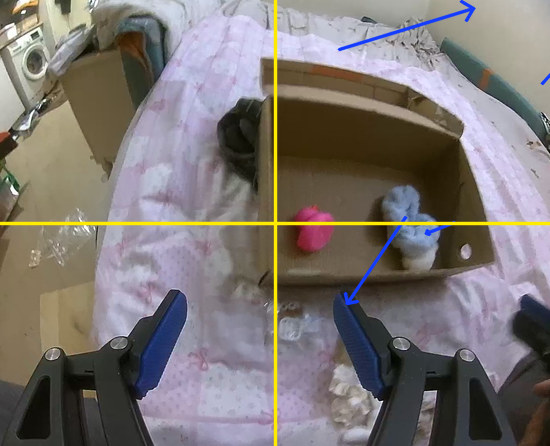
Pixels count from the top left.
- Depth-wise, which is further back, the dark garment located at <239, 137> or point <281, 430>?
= dark garment located at <239, 137>
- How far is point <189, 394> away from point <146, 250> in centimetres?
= 16.4
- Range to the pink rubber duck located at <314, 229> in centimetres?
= 25.9
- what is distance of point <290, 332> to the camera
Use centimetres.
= 22.0
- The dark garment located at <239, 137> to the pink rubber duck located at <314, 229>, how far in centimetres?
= 17.3
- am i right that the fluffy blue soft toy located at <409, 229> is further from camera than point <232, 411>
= yes
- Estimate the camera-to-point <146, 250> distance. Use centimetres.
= 25.7
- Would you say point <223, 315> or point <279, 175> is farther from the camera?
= point <279, 175>
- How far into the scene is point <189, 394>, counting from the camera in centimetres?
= 17.8
